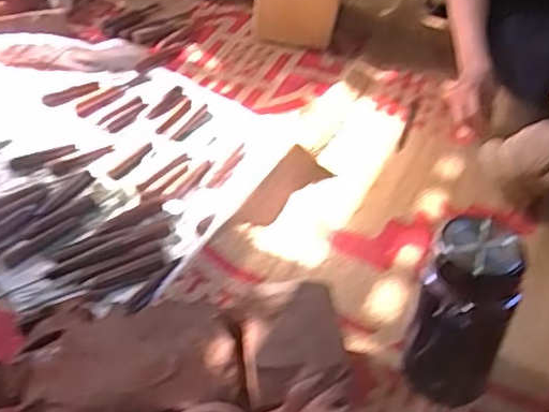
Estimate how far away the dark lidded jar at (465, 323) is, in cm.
67.3
